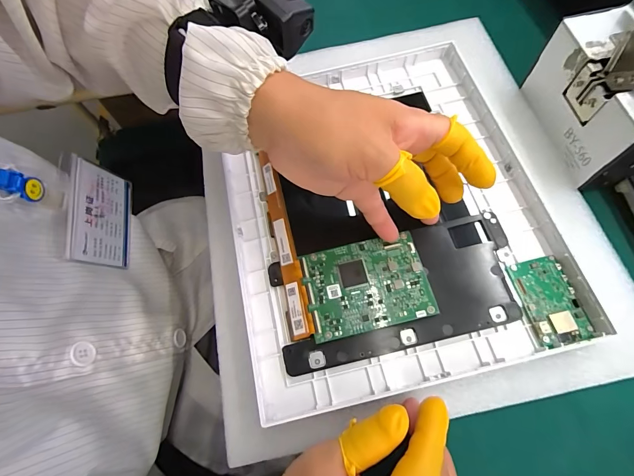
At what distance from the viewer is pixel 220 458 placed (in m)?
0.403

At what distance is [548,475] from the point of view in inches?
8.74

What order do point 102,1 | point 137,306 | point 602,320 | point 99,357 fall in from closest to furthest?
point 102,1 → point 602,320 → point 99,357 → point 137,306

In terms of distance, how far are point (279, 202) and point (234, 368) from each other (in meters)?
0.139

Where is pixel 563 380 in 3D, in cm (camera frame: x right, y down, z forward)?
(17.6, 10.1, 23.7)

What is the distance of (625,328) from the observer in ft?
0.801

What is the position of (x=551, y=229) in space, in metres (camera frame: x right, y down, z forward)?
(0.188, -0.007, 0.267)

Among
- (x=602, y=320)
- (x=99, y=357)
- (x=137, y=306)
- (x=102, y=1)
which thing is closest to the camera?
(x=102, y=1)

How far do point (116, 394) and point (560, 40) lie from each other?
1.596ft

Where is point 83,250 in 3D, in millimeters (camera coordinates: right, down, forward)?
(-208, 12, 297)

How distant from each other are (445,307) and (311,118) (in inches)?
6.75

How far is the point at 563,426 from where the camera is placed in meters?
0.233

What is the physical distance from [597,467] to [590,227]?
176 mm

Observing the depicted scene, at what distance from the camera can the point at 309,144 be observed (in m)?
0.181

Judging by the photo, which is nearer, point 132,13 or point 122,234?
point 132,13

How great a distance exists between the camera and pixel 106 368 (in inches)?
11.08

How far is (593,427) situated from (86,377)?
382 millimetres

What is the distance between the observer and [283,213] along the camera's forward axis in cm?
28.7

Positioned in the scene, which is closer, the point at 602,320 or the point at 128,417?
the point at 602,320

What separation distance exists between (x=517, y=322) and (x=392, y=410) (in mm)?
122

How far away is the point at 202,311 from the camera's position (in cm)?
44.1

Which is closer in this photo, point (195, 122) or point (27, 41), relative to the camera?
point (195, 122)

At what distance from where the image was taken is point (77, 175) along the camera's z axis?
0.304 m
